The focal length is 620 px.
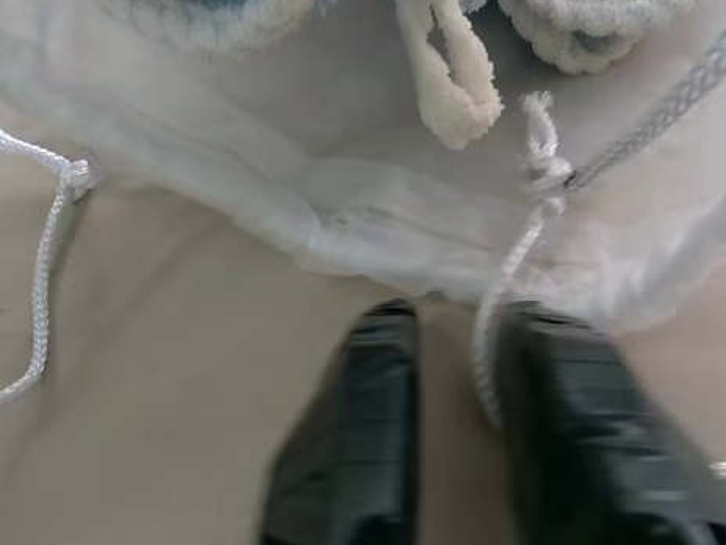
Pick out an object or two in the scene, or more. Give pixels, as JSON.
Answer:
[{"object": "thin white cord", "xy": [484, 343]}]

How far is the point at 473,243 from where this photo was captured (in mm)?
106

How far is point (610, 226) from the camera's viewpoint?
9.9 cm

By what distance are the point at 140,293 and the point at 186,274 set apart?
0.010m

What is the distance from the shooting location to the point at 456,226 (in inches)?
4.31

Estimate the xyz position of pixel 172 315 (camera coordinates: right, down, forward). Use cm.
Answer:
(-3.5, 0.8, 11.7)

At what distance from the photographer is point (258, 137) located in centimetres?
12.9

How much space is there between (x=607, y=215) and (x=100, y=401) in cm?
9.3

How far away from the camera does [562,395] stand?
0.066 metres

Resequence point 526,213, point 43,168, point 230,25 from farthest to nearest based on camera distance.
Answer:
point 43,168
point 526,213
point 230,25

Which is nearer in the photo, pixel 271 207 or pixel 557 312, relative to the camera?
pixel 557 312

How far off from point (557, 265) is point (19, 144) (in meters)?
0.130

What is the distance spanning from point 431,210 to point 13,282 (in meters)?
0.088

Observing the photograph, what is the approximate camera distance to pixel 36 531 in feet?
0.320

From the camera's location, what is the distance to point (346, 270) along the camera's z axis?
10.9 centimetres

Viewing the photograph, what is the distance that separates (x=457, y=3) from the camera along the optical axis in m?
0.081

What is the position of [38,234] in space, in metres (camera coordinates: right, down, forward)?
(-0.071, -0.008, 0.138)

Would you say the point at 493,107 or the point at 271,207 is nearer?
the point at 493,107
